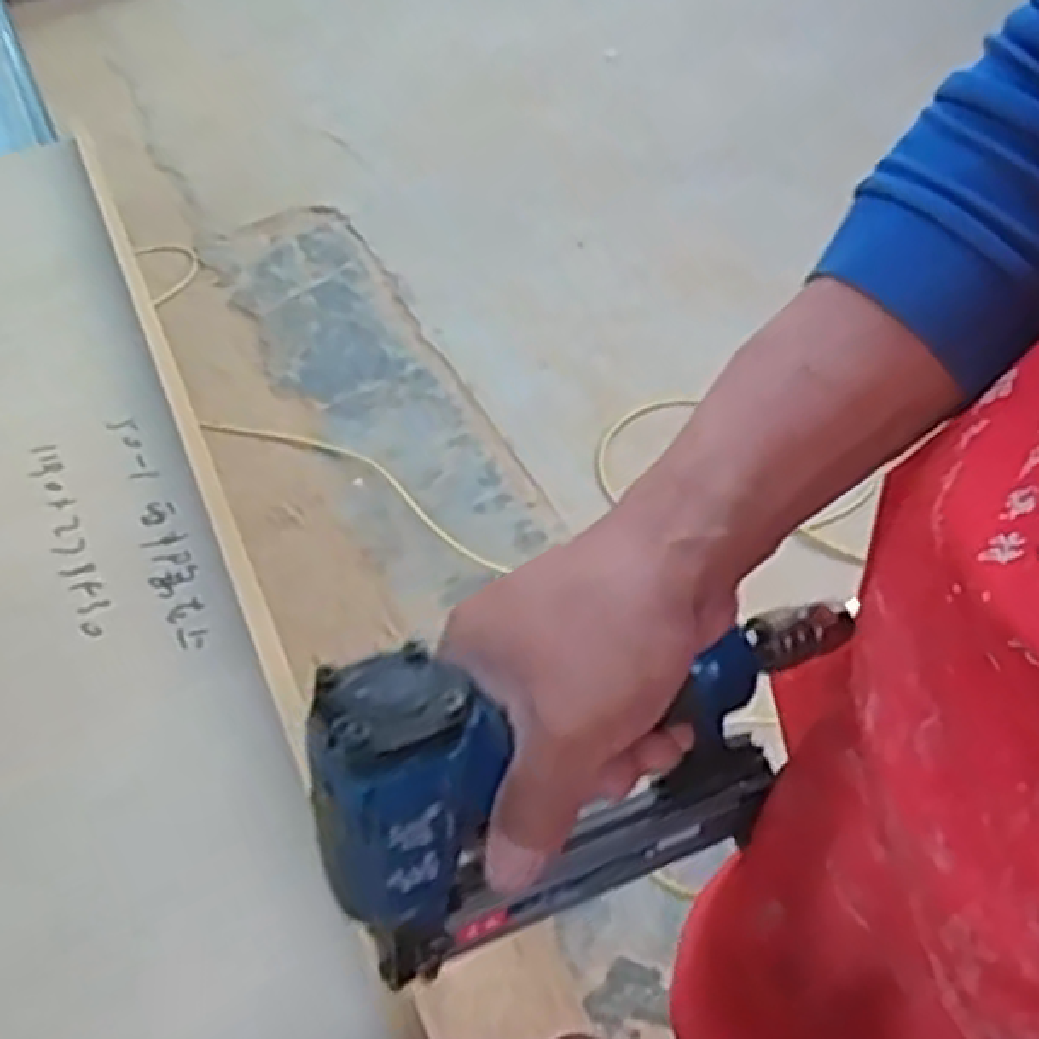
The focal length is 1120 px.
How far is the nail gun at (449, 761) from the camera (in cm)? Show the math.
Edge pixels: (313, 682), (853, 630)
Real size ≈ 21.1 cm
Size in the image = sqrt((853 - 313)^2 + (682 - 630)^2) = 542 px
Distance = focal length * real size / size in the image = 1120 * 21.1 / 542 = 43.6 cm
